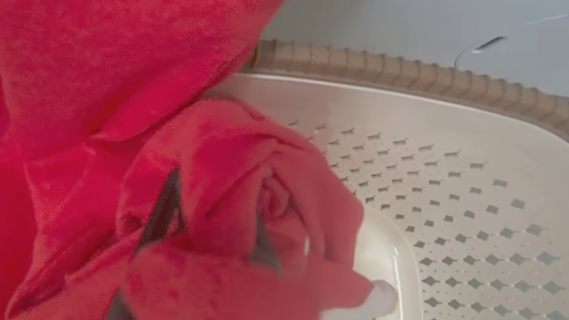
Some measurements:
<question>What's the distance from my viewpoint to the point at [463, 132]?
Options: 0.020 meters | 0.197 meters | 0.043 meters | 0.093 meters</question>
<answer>0.197 meters</answer>
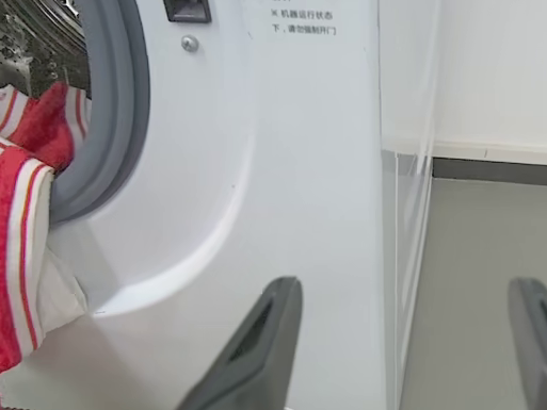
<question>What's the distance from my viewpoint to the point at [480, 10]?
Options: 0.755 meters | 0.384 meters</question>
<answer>0.755 meters</answer>
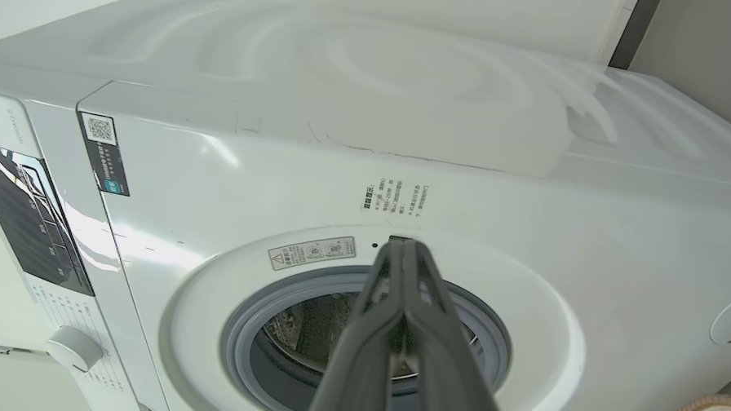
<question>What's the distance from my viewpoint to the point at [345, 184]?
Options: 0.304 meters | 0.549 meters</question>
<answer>0.304 meters</answer>
